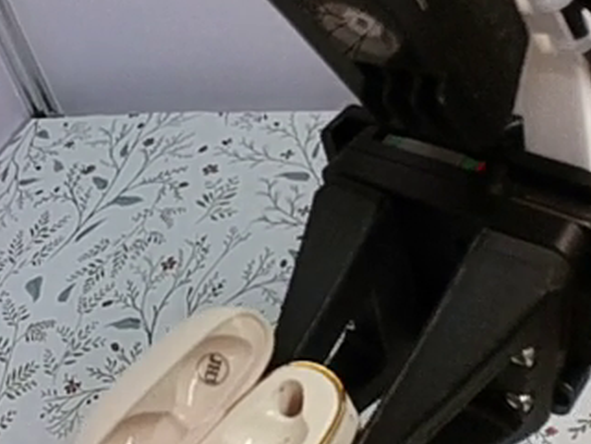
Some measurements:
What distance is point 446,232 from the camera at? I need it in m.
0.146 metres

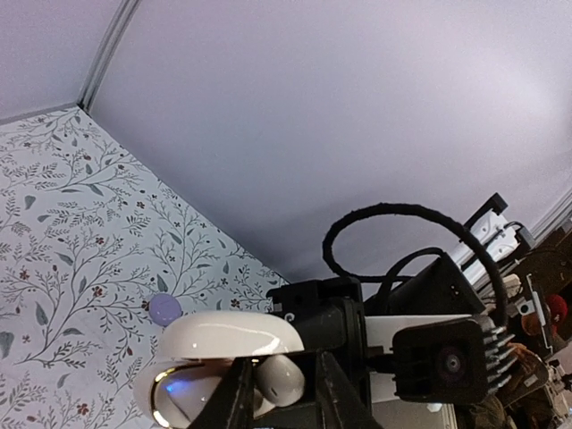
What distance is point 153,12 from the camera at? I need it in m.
0.530 metres

